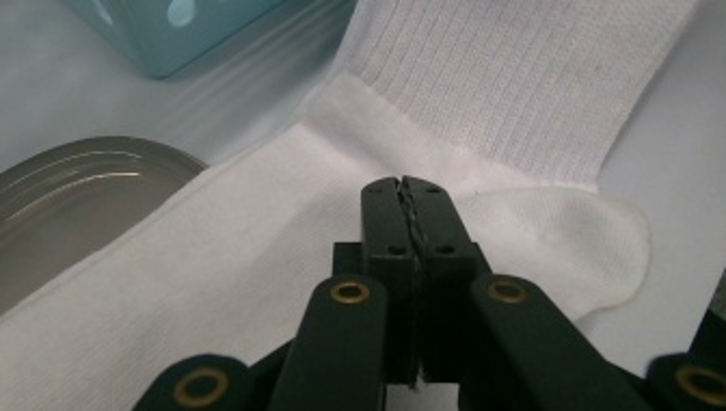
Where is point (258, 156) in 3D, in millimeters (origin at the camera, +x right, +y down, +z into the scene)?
(-27, -13, 122)

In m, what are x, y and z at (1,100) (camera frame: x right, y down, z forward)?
(-0.100, -0.029, 0.124)

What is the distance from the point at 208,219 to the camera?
0.376ft

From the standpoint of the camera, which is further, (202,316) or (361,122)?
(361,122)

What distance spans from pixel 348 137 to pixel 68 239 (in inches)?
2.86

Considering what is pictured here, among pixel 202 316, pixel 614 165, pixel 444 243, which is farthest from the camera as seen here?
pixel 614 165

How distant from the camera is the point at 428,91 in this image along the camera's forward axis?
0.410 feet

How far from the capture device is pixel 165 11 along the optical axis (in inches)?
4.50

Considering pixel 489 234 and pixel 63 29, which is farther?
pixel 63 29

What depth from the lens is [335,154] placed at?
0.391 feet

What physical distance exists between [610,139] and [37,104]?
0.529 ft

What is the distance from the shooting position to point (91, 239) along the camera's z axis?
0.363 ft

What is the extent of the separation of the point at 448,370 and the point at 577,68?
9.9cm

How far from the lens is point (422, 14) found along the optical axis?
12.6 centimetres

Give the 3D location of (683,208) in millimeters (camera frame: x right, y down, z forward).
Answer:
(94, 1, 139)

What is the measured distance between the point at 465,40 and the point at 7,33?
5.31 inches

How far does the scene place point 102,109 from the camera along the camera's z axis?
0.418ft

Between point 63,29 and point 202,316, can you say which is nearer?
point 202,316

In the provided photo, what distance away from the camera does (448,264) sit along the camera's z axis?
6.3 centimetres

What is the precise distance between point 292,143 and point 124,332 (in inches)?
2.25

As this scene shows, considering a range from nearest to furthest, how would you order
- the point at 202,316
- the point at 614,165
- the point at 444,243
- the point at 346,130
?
the point at 444,243, the point at 202,316, the point at 346,130, the point at 614,165

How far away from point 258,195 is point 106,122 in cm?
4.9

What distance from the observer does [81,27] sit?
0.14 metres
